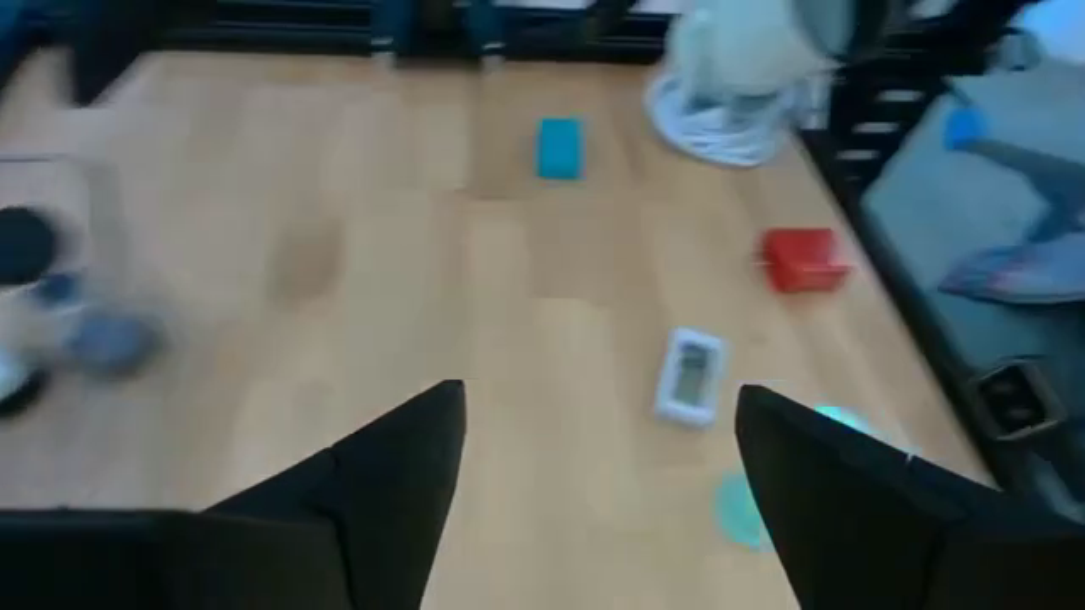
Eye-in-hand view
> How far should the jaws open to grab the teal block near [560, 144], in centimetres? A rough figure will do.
It measures about 4 centimetres.
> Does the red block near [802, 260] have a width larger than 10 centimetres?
no
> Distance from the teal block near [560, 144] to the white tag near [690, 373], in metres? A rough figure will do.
0.23 metres or so.
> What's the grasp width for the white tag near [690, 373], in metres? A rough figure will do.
It measures about 0.04 metres.
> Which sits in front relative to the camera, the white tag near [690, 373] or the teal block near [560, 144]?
Looks like the white tag.
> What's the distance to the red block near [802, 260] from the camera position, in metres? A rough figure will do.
The camera is 0.41 metres from the red block near [802, 260].
